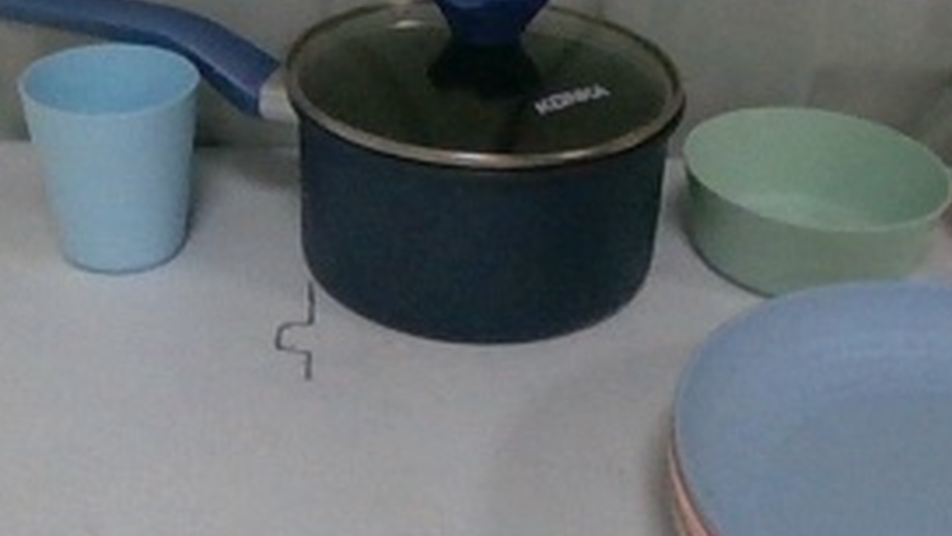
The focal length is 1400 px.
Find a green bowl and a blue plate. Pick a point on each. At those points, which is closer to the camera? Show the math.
Green bowl: at (824, 162), depth ≈ 67.4 cm
Blue plate: at (915, 460), depth ≈ 50.1 cm
Compare the depths: 50.1 < 67.4
Answer: blue plate
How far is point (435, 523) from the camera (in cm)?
48.2
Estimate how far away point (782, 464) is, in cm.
49.1
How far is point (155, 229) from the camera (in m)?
0.617
